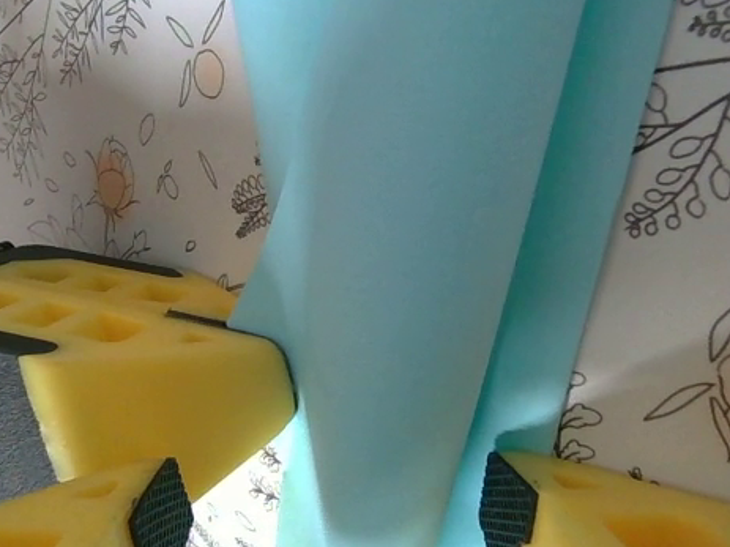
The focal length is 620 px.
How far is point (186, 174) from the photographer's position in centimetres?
12.6

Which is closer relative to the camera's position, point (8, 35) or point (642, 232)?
point (642, 232)

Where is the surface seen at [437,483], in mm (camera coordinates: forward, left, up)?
(96, -11, -32)

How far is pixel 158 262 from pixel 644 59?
0.363ft

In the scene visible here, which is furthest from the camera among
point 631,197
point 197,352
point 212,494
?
point 212,494

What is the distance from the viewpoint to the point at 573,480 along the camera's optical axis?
8.2 centimetres

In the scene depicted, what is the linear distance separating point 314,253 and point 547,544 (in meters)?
0.048

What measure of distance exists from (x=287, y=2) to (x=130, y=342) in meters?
0.058

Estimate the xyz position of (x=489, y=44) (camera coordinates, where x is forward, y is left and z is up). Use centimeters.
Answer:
(7.0, -1.4, 2.6)

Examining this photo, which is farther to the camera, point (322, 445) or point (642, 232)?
point (322, 445)

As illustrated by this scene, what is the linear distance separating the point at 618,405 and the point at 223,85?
85 millimetres

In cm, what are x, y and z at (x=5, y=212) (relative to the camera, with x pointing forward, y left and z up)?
(19.4, 11.8, 2.0)

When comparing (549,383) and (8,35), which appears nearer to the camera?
(549,383)

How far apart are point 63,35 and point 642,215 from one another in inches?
5.40

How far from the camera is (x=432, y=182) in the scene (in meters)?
0.077

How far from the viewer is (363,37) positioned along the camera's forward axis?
3.04 inches

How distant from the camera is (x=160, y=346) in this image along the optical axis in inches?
3.73

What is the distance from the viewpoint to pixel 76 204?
16.1 centimetres

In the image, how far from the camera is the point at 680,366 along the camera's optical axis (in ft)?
0.247

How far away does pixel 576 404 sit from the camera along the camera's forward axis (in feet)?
0.279

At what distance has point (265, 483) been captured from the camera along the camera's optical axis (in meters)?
0.137

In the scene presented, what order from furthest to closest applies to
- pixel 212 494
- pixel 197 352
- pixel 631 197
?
pixel 212 494 → pixel 197 352 → pixel 631 197
